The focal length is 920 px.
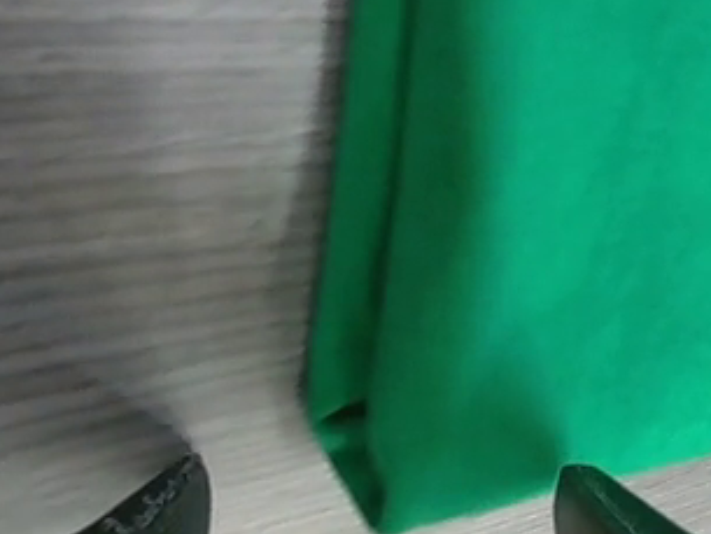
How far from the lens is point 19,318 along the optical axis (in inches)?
4.96

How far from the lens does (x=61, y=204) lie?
12.3cm

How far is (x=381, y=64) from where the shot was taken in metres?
0.131

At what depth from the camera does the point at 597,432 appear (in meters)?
0.164

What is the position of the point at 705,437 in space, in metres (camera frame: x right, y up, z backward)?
(0.071, -0.034, -0.179)

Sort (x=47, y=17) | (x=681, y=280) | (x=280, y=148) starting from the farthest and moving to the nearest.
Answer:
(x=681, y=280)
(x=280, y=148)
(x=47, y=17)

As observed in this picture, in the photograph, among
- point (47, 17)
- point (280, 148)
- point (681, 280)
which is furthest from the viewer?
point (681, 280)

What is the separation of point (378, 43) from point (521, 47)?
0.064ft

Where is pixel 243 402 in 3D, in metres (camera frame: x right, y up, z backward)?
(-0.018, -0.022, -0.149)

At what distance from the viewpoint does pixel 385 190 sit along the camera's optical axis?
0.456ft

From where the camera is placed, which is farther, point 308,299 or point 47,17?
point 308,299

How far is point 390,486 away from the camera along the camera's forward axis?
15.0 cm

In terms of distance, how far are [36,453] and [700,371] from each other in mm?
118

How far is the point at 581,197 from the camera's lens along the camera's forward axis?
0.465ft

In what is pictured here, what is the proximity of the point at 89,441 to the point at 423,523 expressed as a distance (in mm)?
58

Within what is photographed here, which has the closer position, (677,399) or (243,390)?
(243,390)

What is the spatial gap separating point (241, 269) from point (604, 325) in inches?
2.45

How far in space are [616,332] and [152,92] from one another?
0.086 metres

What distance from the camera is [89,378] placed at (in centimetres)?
13.5

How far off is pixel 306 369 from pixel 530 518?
0.077 m

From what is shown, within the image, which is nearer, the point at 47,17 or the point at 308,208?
the point at 47,17

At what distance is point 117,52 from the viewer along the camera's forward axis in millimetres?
118

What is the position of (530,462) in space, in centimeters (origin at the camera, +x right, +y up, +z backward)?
(3.1, -3.5, -16.0)
